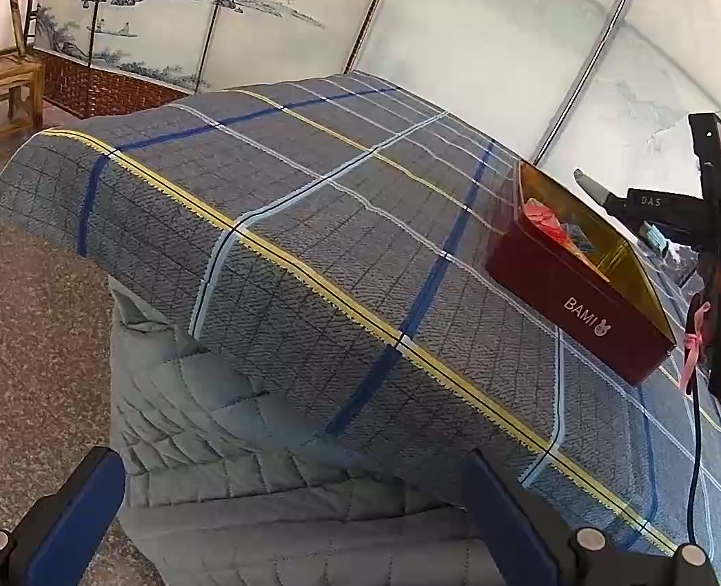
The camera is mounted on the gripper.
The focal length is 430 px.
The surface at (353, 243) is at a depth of 255 millimetres.
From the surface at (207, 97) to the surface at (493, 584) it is 459 millimetres.
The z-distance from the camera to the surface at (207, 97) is 360 millimetres.
